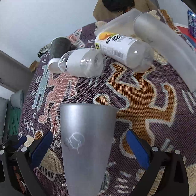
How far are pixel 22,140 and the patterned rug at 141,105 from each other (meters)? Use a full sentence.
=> The segment joining pixel 22,140 and the patterned rug at 141,105 has a length of 0.316 meters.
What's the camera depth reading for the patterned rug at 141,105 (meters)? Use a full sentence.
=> From the lens, the patterned rug at 141,105 is about 0.147 meters away.
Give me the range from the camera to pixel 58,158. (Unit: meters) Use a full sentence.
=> Measured from the camera, pixel 58,158 is 0.171 meters away.
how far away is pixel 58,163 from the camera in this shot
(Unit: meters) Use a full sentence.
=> Pixel 58,163 is at a depth of 0.165 meters.
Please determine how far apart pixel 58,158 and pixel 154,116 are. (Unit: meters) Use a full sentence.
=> Pixel 154,116 lies at a distance from pixel 58,158 of about 0.221 meters.
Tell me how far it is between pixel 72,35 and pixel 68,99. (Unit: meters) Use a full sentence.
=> The distance of pixel 72,35 from pixel 68,99 is about 0.312 meters.
